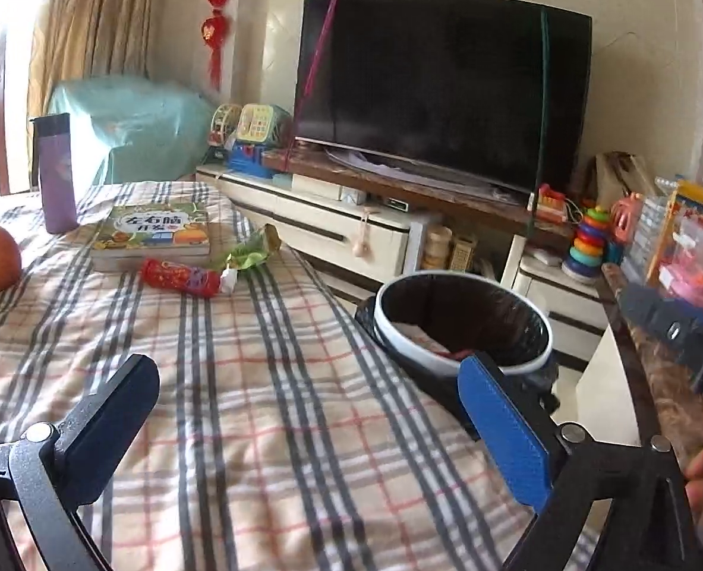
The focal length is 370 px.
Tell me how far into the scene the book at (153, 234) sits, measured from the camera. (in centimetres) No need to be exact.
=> Roughly 44cm from the viewpoint.
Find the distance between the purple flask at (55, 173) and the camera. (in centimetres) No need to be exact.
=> About 41cm.
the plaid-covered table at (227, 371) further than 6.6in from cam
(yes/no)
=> Yes.
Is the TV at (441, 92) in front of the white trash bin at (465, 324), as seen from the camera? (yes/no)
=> No.
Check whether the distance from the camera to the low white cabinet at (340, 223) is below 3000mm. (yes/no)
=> Yes.
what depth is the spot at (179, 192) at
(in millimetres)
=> 648mm.
